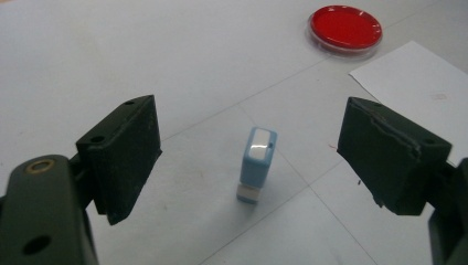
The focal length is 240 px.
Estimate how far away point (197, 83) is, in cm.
22.7
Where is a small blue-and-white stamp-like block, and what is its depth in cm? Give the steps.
Location: (258, 151)
Edge pixels: (242, 162), (268, 169)
Size in the image = sqrt((268 - 242)**2 + (169 - 162)**2) = 27 px
Actual size ~ 1.4 cm
Distance = focal length * actual size / size in the image = 240 * 1.4 / 27 = 12.4 cm
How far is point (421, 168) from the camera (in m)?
0.07
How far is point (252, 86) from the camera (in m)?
0.23
